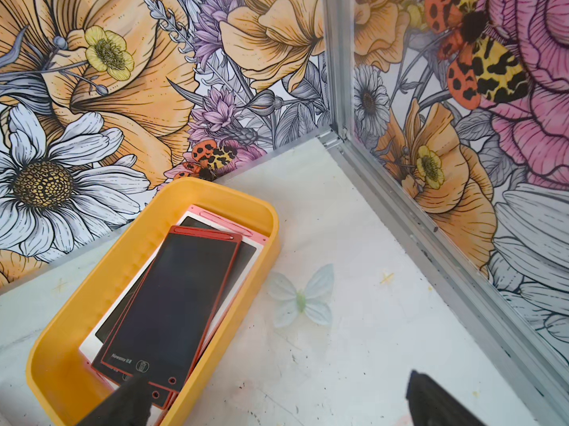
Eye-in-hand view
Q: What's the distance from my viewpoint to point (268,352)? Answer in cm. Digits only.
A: 35.4
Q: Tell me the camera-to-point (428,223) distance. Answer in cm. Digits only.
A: 45.2
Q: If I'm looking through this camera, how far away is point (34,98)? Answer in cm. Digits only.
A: 39.5
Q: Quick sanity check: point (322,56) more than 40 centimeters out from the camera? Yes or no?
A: yes
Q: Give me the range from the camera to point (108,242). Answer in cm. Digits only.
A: 53.8
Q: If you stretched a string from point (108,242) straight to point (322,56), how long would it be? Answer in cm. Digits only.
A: 54.2
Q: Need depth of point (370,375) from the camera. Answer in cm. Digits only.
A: 31.5
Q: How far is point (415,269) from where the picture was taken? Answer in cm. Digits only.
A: 38.0
